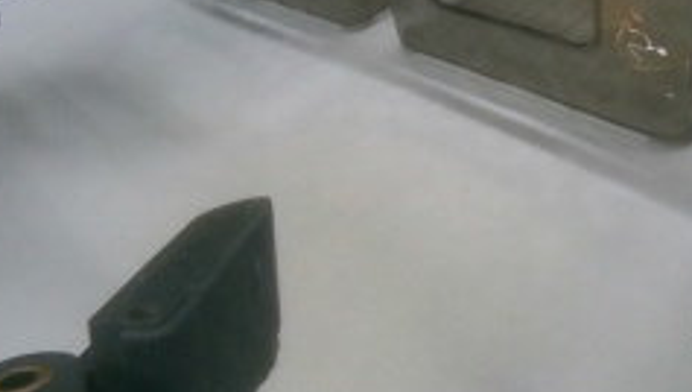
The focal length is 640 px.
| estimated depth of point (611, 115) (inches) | 8.7 |
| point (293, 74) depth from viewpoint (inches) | 12.5 |
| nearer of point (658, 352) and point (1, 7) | point (658, 352) |
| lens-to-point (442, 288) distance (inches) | 7.8 |
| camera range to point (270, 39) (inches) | 13.7 |
